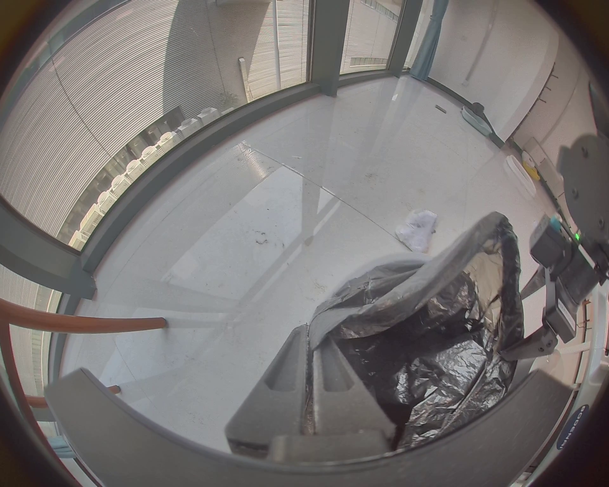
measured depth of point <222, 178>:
51.1 centimeters
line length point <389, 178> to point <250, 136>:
58.6 centimeters
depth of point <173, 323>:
32.8 centimeters
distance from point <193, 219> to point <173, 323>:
30.6 centimeters
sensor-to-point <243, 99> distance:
55.5 centimeters
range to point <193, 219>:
44.7 centimeters
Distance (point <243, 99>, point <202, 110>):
19.5 centimeters
